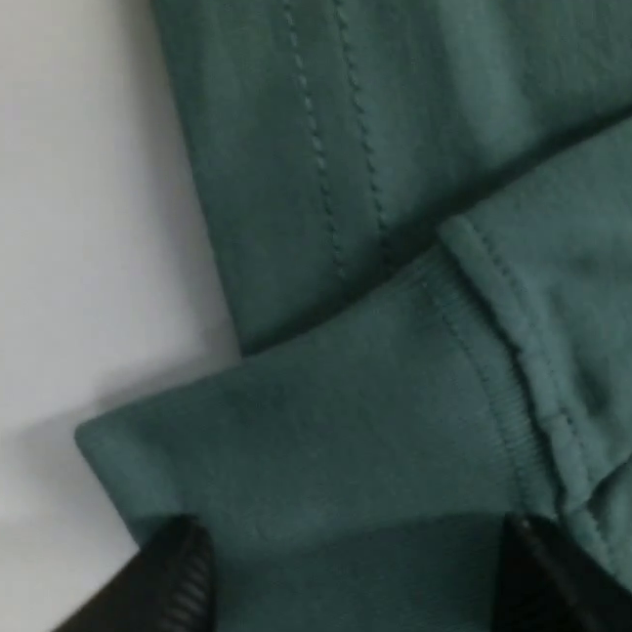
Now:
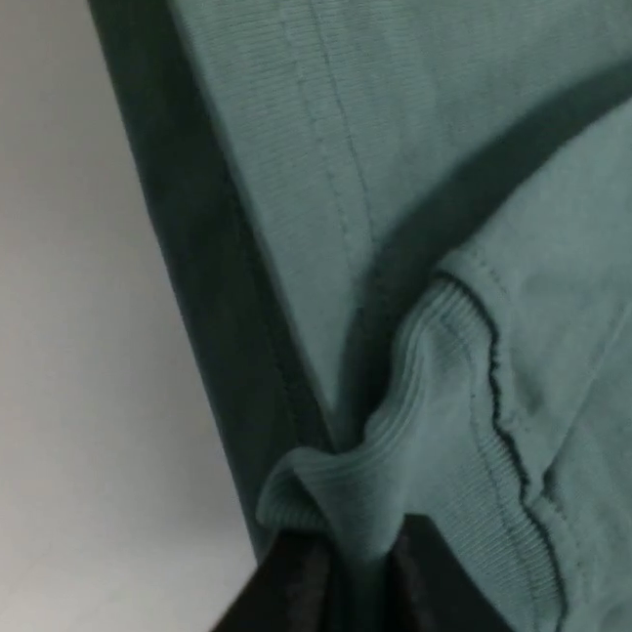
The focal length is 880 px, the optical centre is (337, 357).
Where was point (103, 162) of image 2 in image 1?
[170, 139]
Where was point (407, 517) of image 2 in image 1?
on the gripper
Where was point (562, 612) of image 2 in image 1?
out of view
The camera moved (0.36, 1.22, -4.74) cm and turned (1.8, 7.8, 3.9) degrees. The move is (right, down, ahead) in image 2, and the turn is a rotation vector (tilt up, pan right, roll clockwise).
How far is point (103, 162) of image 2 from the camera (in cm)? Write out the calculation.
Match in image 1: (170, 139)
Lens distortion: small
Corrected for the turn = (170, 139) rotated by (-1.8, -7.8, -3.9) degrees = (29, 177)
Disparity in x = 29 − 103 = -74 px
Pixels from centre = 29 − 337 = -308 px
Depth = (focal length × move right − pixels from centre × move ahead) ÷ disparity = (880 × 0.36 − (-308) × (-4.74)) ÷ (-74) = (316.8 − 1459.92) ÷ (-74) = -1143.12 ÷ (-74) = 15.4 cm
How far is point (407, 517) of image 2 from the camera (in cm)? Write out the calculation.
Match in image 1: it moves with the camera, so can't triangulate
Depth by eye ≈ 11.4 cm
